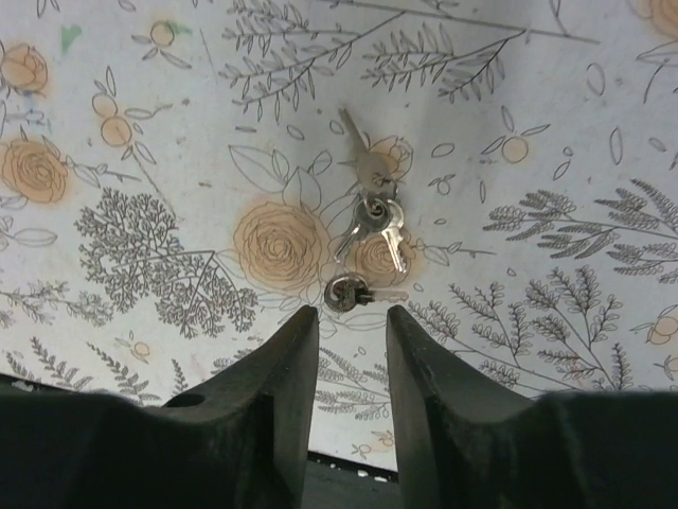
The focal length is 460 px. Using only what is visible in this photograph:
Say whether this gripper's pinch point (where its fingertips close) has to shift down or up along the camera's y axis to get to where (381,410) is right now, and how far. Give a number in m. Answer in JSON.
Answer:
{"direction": "down", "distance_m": 0.055}

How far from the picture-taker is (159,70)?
16.9 centimetres

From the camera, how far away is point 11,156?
0.191 metres

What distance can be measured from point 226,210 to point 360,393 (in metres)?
0.104

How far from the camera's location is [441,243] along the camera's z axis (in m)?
0.180

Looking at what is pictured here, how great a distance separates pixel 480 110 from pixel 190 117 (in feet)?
0.350

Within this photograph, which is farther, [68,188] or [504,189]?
[68,188]

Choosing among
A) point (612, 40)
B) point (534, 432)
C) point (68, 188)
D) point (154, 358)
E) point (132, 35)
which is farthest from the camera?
point (154, 358)

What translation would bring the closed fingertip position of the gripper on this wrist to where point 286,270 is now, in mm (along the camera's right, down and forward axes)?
(-26, -13, 45)

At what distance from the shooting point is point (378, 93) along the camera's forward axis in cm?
16.2

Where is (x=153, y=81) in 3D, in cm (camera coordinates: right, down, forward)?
(-6.8, -6.4, 17.1)

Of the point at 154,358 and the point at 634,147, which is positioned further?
the point at 154,358

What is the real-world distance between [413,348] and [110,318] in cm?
16.9

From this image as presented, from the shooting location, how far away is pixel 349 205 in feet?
0.589

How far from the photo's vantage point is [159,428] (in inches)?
1.61

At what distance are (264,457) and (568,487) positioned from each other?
0.048m

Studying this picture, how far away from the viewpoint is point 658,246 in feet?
0.555

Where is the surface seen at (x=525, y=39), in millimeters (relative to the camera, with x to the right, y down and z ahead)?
(62, -71, 149)

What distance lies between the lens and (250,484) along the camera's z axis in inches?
2.38

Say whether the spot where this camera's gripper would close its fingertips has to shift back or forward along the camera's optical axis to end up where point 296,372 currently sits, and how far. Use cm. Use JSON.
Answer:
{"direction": "back", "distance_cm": 5.0}

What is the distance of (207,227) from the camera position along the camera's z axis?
7.54 inches

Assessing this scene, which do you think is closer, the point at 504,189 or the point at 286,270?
the point at 504,189

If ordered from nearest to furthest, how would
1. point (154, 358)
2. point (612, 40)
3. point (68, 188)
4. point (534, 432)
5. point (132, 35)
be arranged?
point (534, 432)
point (612, 40)
point (132, 35)
point (68, 188)
point (154, 358)

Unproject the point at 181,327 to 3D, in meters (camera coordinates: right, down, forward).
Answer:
(-0.072, 0.034, 0.213)

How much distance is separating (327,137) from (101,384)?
17.2 centimetres

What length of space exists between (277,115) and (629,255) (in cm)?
14.5

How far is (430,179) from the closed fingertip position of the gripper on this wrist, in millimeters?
61
